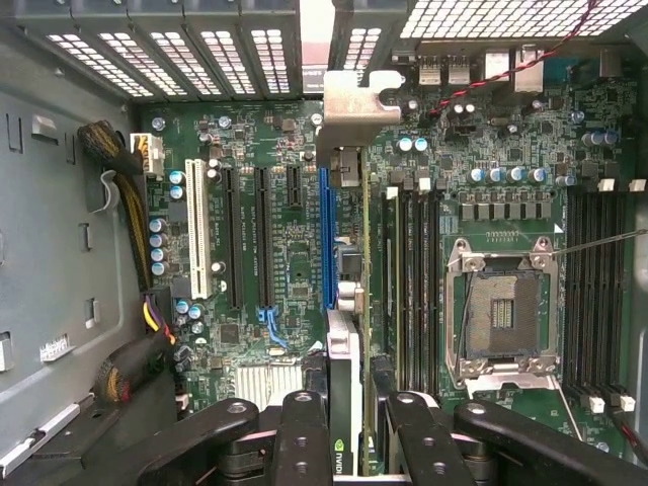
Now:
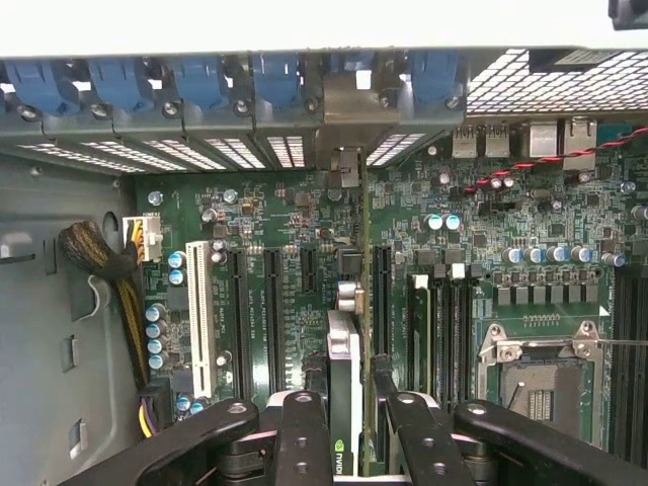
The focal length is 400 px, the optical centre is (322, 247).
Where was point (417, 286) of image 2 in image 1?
[389, 197]
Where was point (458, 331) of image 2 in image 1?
[427, 245]
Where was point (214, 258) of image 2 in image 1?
[209, 174]
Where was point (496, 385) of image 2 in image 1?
[462, 294]
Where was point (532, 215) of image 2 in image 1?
[492, 141]
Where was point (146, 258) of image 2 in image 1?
[150, 170]
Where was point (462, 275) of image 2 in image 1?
[428, 188]
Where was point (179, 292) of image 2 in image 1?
[179, 207]
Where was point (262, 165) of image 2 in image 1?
[253, 89]
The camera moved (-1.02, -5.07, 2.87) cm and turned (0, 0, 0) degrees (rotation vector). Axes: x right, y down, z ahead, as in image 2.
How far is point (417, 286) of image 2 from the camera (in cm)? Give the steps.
Same point in image 1: (389, 197)
Lens distortion: small
With the camera's turn undone = (389, 197) rotated by (0, 0, 0) degrees = (389, 197)
Disparity in y = 197 - 286 = -89 px
Pixels from centre = 197 - 247 = -50 px
Depth = (focal length * move down - pixels from centre * move ahead) / disparity = (400 * (-5.07) - (-50) * 2.87) / (-89) = (-2028 - (-143.5)) / (-89) = -1884.5 / (-89) = 21.2 cm
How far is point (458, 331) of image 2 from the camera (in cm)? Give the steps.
Same point in image 1: (427, 245)
Lens distortion: small
With the camera's turn undone = (427, 245) rotated by (0, 0, 0) degrees = (427, 245)
Disparity in y = 245 - 331 = -86 px
Pixels from centre = 245 - 247 = -2 px
Depth = (focal length * move down - pixels from centre * move ahead) / disparity = (400 * (-5.07) - (-2) * 2.87) / (-86) = (-2028 - (-5.74)) / (-86) = -2022.26 / (-86) = 23.5 cm
